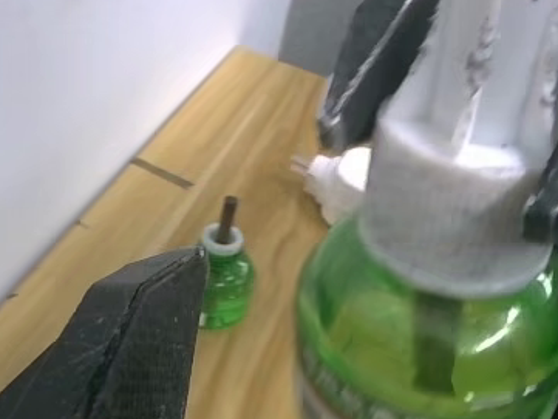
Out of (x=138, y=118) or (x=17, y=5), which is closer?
(x=17, y=5)

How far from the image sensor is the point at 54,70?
0.312 m

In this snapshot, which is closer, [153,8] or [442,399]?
[442,399]

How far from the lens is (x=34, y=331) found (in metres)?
0.325

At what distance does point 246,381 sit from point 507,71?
274mm

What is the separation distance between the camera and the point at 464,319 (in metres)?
0.084

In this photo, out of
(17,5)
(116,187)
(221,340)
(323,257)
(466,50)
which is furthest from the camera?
(116,187)

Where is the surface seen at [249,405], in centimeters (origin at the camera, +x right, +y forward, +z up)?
(-1.5, 30.9, -9.8)

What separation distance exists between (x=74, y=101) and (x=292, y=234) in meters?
0.157

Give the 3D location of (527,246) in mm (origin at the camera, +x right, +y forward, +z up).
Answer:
(33, 78, -5)

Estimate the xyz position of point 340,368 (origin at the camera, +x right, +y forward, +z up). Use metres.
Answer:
(0.009, 0.091, -0.024)

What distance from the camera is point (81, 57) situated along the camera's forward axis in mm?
332

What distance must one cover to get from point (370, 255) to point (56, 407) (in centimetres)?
4.5

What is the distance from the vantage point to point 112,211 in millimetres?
402

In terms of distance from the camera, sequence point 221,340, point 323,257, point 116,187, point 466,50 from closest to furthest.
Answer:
point 466,50 < point 323,257 < point 221,340 < point 116,187

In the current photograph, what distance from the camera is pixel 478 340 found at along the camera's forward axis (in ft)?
0.276

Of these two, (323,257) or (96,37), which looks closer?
(323,257)

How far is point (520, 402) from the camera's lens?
0.285 ft

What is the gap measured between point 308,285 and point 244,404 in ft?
0.748

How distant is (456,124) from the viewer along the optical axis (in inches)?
2.90

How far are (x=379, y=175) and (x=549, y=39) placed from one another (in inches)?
1.06

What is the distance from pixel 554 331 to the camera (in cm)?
8.7

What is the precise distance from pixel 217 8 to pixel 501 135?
0.484 meters
